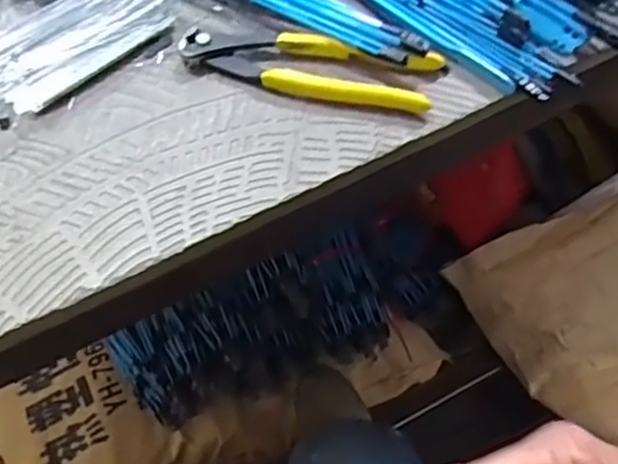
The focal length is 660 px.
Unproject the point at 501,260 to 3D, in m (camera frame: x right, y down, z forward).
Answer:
(0.245, 0.036, 0.842)

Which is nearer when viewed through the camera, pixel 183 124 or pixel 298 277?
pixel 183 124

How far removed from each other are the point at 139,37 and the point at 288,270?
0.398 m

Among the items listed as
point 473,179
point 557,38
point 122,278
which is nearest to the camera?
point 122,278

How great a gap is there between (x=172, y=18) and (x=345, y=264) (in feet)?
1.631

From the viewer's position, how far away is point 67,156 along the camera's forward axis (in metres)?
0.406

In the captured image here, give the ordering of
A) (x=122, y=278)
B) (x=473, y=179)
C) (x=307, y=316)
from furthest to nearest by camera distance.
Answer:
(x=307, y=316)
(x=473, y=179)
(x=122, y=278)

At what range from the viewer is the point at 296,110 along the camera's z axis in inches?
16.18

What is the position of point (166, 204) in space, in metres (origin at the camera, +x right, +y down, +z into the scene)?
(-0.081, -0.015, 0.379)

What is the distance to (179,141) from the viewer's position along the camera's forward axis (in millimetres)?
406

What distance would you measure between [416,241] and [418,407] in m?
0.235

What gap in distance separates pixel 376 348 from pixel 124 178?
0.598 m

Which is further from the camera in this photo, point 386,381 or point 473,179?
point 386,381

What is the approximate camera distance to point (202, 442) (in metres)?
0.876

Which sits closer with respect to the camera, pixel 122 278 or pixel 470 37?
pixel 122 278

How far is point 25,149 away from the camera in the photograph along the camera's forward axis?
1.349ft

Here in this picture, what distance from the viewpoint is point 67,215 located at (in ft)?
1.249

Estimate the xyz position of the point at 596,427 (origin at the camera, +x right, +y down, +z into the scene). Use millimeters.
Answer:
(373, 253, 855)

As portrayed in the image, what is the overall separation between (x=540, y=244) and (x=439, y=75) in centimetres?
45.4

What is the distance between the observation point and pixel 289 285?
2.629ft

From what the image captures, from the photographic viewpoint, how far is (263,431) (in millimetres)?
900

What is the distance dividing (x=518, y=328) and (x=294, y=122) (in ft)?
1.934

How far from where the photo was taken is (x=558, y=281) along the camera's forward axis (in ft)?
2.726
